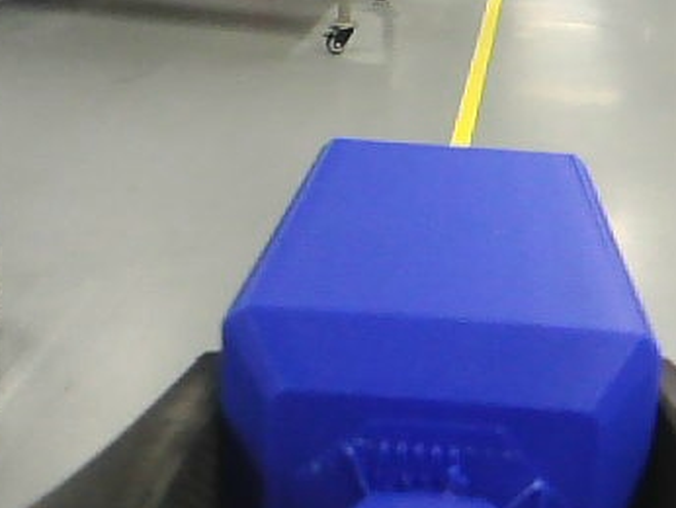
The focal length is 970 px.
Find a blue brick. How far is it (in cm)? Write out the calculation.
Pixel: (436, 276)
Endpoints: (221, 411), (657, 411)
Size in pixels = 657 - 221 = 436 px
Real size ≈ 4.5 cm
Distance from the camera = focal length × real size / size in pixels = 970 × 4.5 / 436 = 10.0 cm
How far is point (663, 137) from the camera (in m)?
2.826
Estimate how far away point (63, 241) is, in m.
2.129
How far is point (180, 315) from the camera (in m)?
1.898
